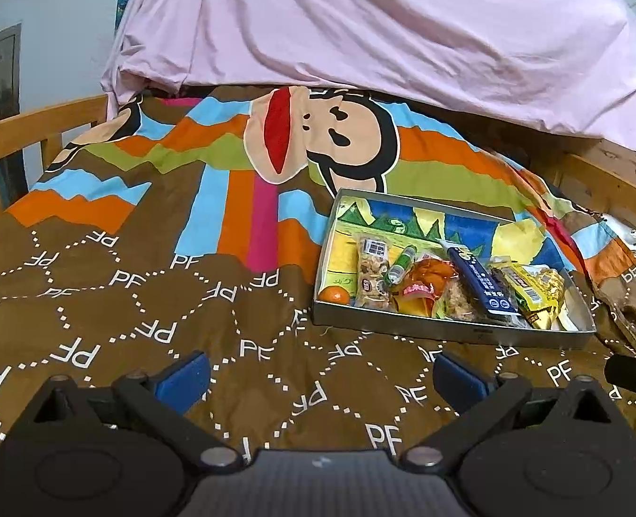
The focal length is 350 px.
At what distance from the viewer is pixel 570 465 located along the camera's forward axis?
4.4 cm

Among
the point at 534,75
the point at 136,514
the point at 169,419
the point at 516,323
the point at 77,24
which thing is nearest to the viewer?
the point at 136,514

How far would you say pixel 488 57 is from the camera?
605mm

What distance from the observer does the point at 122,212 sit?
37.5 cm

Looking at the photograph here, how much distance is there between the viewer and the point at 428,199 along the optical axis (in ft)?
1.92

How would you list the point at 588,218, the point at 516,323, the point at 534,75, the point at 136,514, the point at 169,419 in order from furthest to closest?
the point at 534,75
the point at 588,218
the point at 516,323
the point at 169,419
the point at 136,514

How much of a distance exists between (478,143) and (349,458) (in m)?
0.93

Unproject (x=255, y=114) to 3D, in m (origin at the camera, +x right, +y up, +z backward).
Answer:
(-0.115, 0.267, -0.606)

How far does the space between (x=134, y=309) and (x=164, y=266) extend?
8.0cm

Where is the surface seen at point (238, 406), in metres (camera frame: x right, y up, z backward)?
(-0.058, -0.106, -0.231)

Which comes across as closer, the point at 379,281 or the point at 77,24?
the point at 379,281

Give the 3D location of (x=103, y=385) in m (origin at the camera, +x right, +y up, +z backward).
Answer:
(-0.147, -0.084, -0.194)

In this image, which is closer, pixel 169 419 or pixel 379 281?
pixel 169 419

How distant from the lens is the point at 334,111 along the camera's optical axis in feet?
2.08

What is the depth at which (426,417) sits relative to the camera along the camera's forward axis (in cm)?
25.8

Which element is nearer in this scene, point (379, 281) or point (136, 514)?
point (136, 514)

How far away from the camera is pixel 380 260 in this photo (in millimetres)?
411

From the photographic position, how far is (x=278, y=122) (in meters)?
0.60

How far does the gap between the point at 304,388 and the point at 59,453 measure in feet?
0.77

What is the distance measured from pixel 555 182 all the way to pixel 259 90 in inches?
29.83

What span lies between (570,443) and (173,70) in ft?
2.88

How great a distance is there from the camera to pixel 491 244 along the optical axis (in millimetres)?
521

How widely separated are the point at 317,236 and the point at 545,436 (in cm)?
41.1
